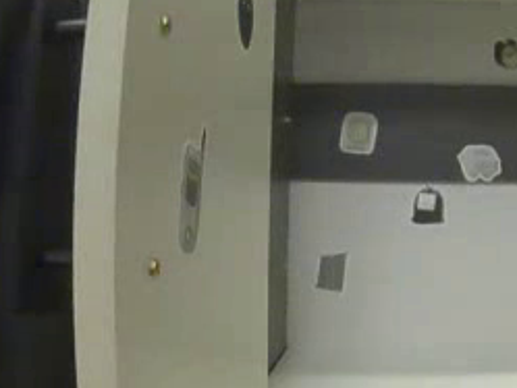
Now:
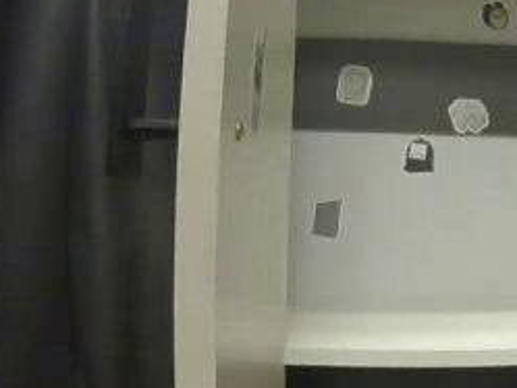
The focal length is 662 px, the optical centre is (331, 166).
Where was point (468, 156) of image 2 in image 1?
[479, 205]
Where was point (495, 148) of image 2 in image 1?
[507, 196]
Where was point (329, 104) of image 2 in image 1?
[331, 154]
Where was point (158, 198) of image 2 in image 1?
hidden
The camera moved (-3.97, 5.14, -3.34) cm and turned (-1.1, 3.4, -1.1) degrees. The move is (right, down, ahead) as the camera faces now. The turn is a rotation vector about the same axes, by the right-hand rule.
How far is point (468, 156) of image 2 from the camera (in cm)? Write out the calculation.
In image 1: (479, 205)
Lens distortion: too large to triangulate
Depth by eye: about 78.0 cm
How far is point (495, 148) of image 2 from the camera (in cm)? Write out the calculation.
In image 1: (507, 196)
Lens distortion: too large to triangulate
Depth by eye: about 78.0 cm
